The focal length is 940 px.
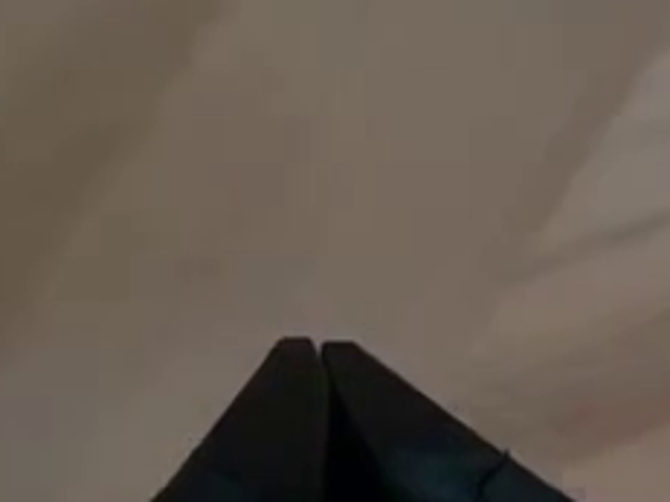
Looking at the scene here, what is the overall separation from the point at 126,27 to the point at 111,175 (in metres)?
0.03

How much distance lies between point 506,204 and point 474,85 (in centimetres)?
2.3

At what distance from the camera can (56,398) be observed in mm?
160

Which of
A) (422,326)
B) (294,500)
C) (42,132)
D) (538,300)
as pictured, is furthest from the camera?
(538,300)

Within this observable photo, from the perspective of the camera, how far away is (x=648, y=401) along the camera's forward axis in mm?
241

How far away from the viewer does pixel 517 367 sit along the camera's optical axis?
0.23 metres

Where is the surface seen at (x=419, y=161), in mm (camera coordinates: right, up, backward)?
(15, 16, -170)

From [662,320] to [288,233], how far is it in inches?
4.56

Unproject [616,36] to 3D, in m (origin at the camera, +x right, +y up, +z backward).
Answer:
(0.051, 0.039, -0.175)

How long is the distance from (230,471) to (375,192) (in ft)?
0.33

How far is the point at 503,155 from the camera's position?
17.4 centimetres

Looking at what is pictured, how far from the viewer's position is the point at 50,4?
0.491 feet

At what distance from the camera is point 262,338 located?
0.17 m

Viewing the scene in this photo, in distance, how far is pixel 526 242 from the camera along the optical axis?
0.584 feet

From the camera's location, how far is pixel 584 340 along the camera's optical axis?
23.4 cm

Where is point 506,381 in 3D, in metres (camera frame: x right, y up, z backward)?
(0.040, -0.031, -0.230)

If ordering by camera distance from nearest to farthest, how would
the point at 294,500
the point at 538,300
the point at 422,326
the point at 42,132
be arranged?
the point at 294,500, the point at 42,132, the point at 422,326, the point at 538,300

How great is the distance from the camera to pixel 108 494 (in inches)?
6.49

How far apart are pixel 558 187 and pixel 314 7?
5.6 cm

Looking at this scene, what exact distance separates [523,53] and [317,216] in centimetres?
4.7

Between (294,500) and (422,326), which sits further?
(422,326)

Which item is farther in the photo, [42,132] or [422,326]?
[422,326]
